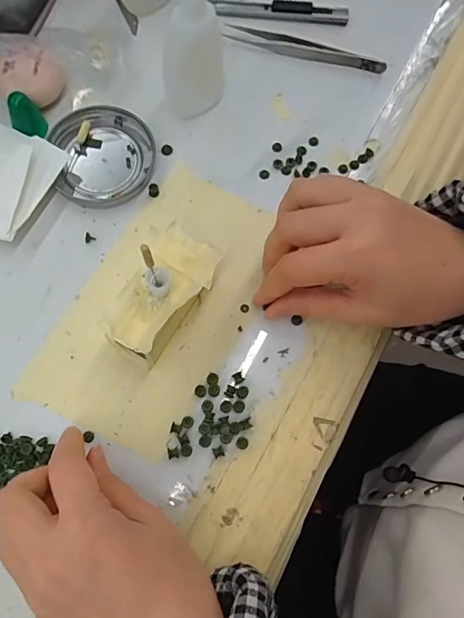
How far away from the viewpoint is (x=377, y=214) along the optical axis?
241 millimetres

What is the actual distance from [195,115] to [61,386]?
22.8 cm

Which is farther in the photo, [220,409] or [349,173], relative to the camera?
[349,173]

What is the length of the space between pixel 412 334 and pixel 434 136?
16.5 cm

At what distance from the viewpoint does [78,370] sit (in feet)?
0.887

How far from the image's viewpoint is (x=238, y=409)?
0.269 m

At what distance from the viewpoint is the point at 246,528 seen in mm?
243

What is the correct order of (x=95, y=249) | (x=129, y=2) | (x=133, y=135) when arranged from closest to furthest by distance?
(x=95, y=249)
(x=133, y=135)
(x=129, y=2)

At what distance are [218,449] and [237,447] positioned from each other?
0.041 feet

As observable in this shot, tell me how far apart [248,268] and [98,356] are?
0.397 feet

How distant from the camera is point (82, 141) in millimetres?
331

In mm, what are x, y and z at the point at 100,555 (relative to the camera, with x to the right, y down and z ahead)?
(-55, 104, 162)

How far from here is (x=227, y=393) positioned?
270mm

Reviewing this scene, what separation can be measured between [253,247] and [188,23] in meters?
0.141

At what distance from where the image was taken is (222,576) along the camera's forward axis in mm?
210

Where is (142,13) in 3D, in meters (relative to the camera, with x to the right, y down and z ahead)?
(-0.074, -0.232, 0.379)

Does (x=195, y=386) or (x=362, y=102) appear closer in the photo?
(x=195, y=386)

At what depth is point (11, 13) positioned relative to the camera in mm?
365

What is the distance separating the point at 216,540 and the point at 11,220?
0.247 meters

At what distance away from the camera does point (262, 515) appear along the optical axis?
24.6 cm

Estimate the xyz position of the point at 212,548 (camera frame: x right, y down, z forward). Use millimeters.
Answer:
(-12, 145, 236)

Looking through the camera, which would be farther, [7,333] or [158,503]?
[7,333]

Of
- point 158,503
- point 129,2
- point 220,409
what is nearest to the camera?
point 158,503
